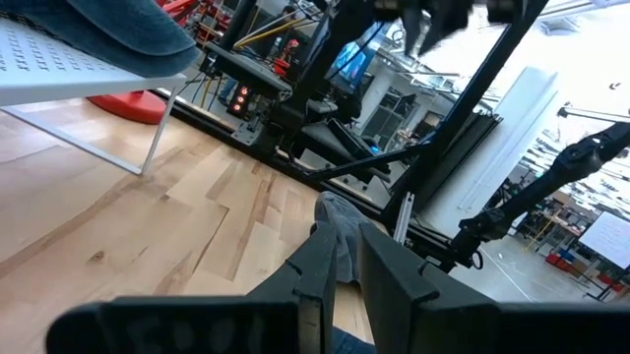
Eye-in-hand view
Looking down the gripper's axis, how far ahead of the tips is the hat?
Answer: 24.7 centimeters more.
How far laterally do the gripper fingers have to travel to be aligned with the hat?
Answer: It comes to 20.3 centimeters to the left.
